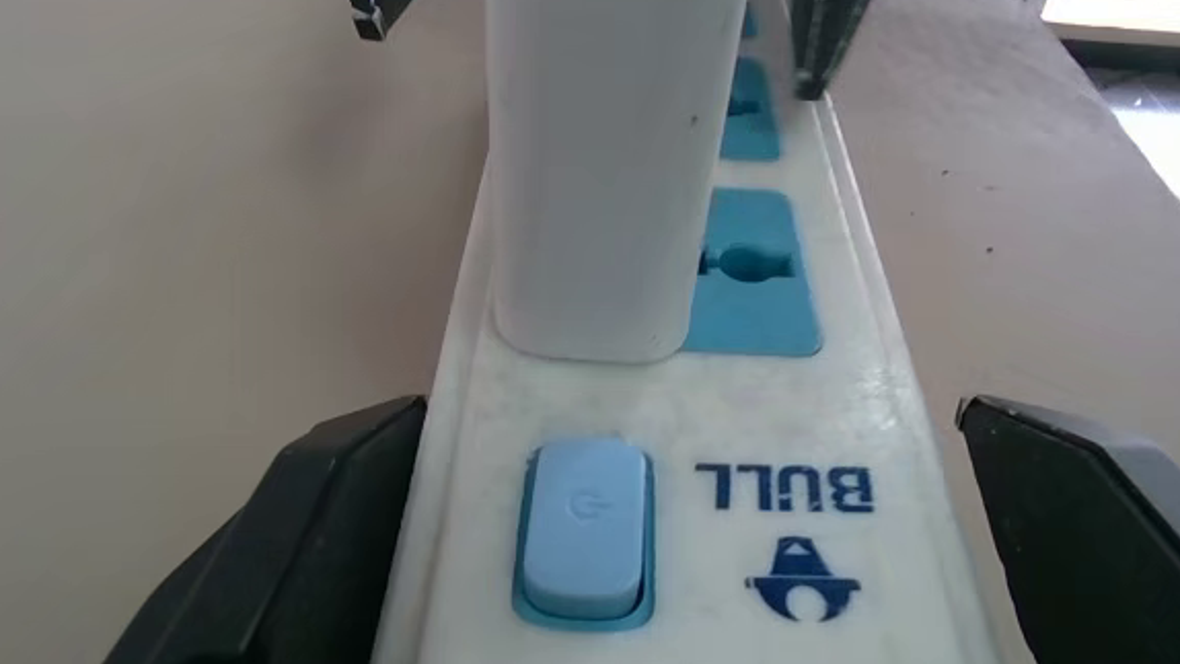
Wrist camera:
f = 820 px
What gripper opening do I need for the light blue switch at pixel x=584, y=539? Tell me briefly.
Best guess: 11 mm.
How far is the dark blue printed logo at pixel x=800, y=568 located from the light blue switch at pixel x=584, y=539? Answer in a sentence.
I'd say 21 mm.
